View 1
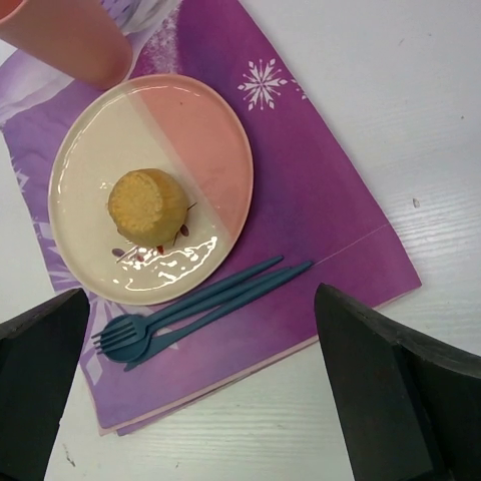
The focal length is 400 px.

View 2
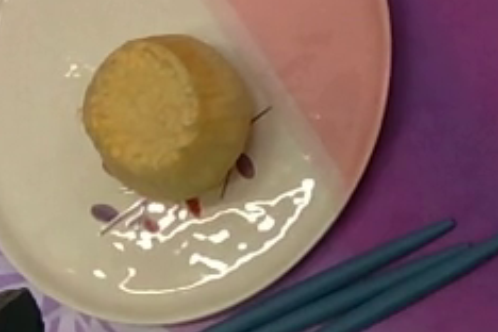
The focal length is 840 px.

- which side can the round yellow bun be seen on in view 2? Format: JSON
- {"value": "left"}
